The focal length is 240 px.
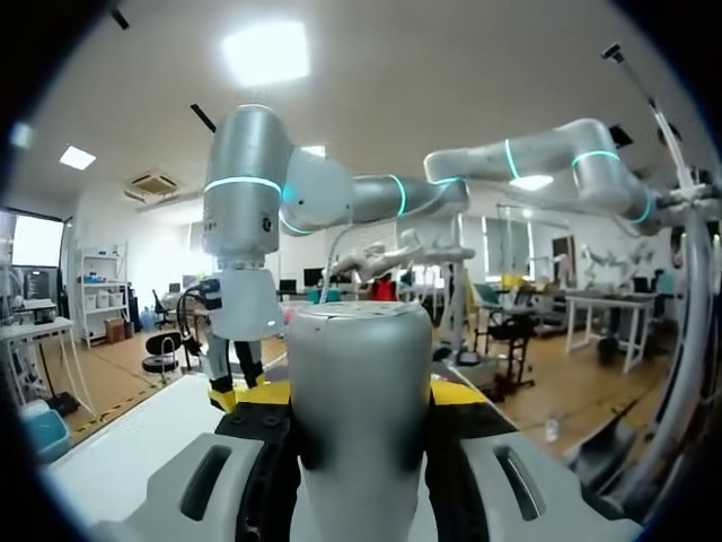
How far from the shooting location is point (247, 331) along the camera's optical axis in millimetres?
224

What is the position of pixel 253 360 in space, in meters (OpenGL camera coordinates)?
(-0.161, -0.115, -0.298)

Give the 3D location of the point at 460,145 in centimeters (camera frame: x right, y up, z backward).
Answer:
(119.8, 171.0, -253.2)

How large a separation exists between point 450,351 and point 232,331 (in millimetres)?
2084

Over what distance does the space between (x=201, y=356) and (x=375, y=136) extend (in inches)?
113.65

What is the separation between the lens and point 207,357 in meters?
0.231

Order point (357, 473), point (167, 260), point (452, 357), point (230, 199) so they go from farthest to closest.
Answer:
1. point (167, 260)
2. point (452, 357)
3. point (230, 199)
4. point (357, 473)

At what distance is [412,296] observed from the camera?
15.035 ft

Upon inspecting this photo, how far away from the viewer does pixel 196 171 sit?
8.623ft

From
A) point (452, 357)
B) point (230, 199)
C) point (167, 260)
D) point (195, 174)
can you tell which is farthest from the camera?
point (167, 260)

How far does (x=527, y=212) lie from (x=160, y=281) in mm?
7827

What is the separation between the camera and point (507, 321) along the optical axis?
6.757ft

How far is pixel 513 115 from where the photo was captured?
5.597ft

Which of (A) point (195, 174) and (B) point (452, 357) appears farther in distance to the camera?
(A) point (195, 174)

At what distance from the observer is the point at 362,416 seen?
0.212 ft

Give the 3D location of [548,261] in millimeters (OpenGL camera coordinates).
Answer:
(3730, 368, -3856)

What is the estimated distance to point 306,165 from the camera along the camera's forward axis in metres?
0.280

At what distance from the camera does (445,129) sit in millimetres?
2241

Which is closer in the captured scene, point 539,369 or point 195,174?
point 539,369

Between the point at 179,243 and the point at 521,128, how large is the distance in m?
6.601

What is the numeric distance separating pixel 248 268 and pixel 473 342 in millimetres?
2597

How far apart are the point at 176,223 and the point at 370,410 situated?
20.187ft

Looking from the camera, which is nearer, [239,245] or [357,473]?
[357,473]
